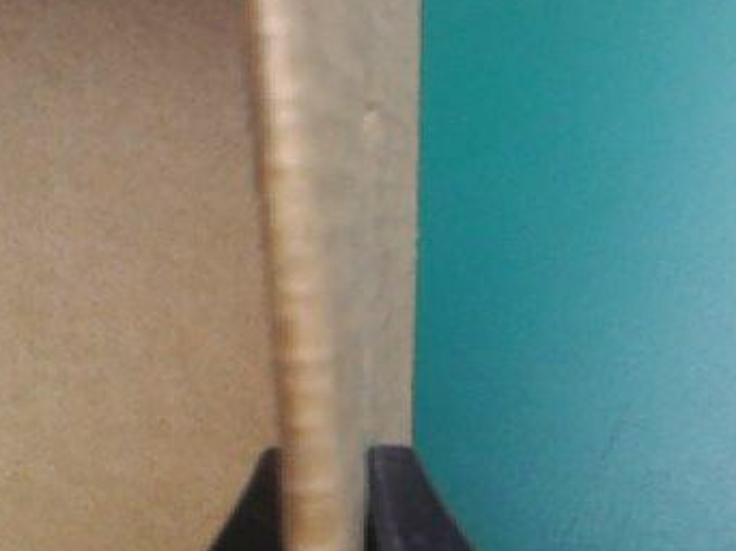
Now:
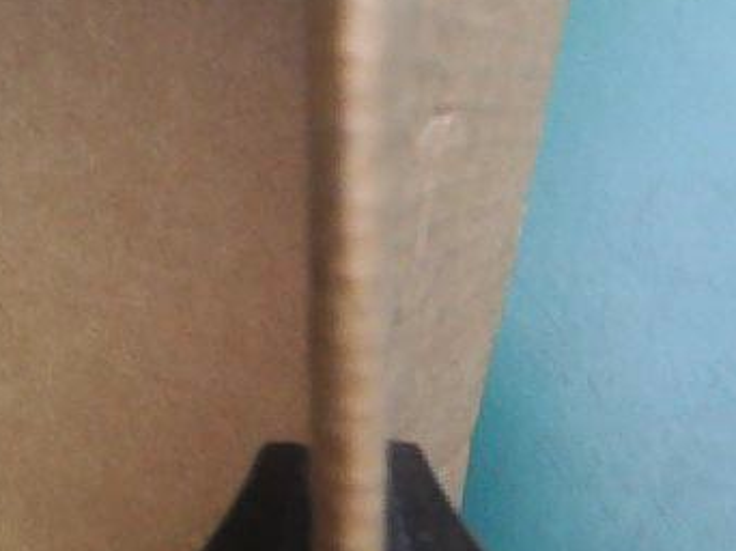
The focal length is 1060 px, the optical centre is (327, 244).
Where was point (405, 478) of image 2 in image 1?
on the gripper
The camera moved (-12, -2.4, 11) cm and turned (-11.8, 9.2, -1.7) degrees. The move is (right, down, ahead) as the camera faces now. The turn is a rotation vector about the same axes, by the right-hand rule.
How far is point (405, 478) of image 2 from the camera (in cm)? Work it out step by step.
Same point in image 1: it moves with the camera, so can't triangulate
Depth ≈ 10.9 cm
